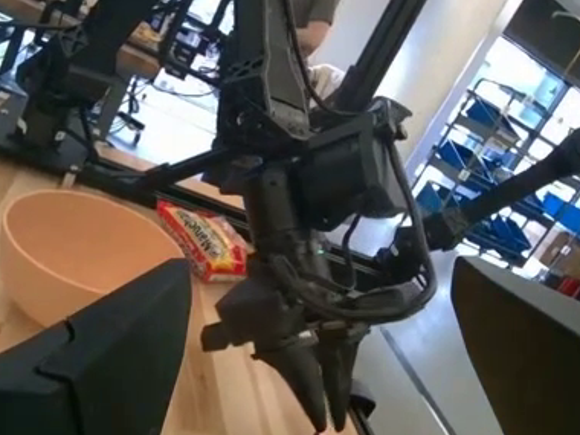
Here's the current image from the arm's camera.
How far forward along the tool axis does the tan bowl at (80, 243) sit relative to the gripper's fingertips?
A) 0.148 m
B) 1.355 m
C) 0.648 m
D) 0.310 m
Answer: D
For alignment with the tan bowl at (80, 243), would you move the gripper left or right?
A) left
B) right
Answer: A
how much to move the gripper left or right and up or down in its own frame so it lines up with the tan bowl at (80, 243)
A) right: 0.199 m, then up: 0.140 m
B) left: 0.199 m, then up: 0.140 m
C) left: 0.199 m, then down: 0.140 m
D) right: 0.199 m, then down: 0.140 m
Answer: C
